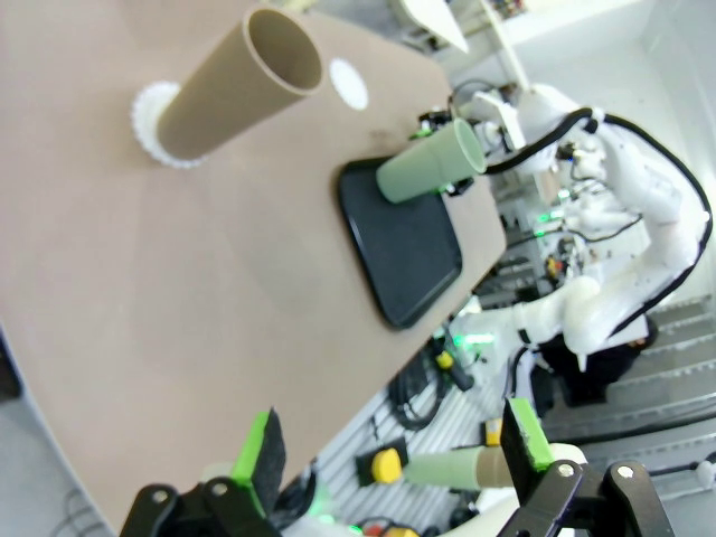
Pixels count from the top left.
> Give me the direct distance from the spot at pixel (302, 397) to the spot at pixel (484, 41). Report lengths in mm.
Approximately 3957 mm.
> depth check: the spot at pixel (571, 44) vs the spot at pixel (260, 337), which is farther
The spot at pixel (571, 44).
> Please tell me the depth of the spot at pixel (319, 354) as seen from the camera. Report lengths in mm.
Approximately 503 mm.
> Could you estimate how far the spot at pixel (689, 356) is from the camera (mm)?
Approximately 2764 mm.
